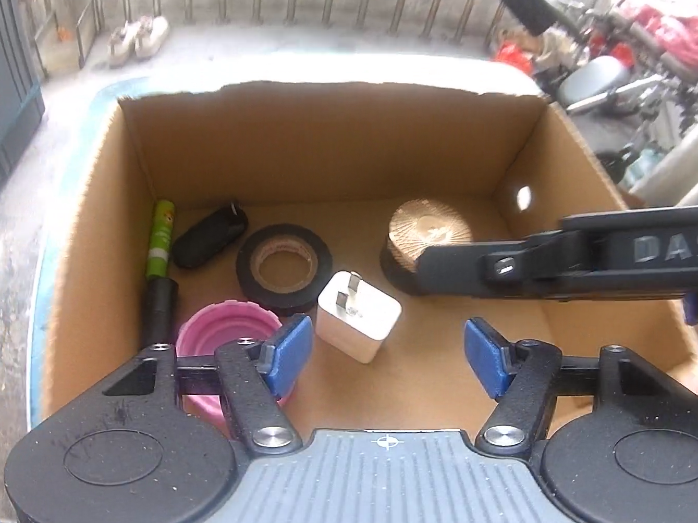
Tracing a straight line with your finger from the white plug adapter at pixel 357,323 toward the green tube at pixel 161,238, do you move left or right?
Left.
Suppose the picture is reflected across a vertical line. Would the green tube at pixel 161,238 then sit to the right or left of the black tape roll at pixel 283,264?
Right.
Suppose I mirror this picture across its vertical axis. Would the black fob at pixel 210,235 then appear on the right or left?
Right.
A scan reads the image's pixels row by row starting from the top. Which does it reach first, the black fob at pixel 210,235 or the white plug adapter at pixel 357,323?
The black fob.
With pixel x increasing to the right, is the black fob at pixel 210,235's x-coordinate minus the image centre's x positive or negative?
Negative.
